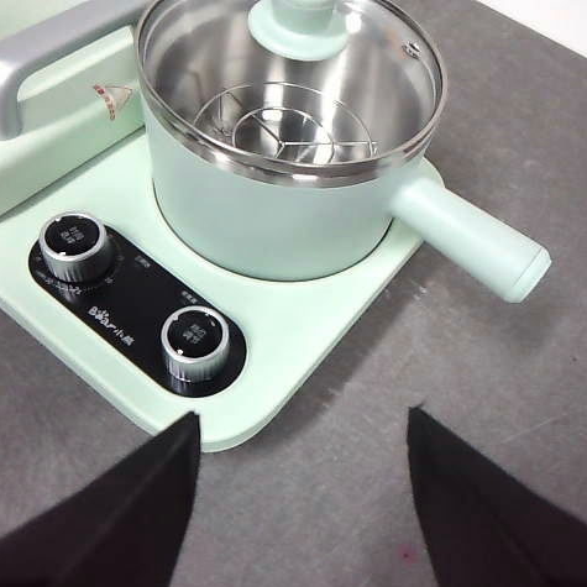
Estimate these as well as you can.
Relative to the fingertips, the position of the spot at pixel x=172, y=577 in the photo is lower.
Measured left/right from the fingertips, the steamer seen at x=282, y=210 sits 10 millimetres left.
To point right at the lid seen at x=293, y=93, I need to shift 6 millimetres left and 63 millimetres up.
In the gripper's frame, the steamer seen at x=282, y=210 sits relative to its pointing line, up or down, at 14 millimetres up.
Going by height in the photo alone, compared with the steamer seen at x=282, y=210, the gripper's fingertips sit lower.
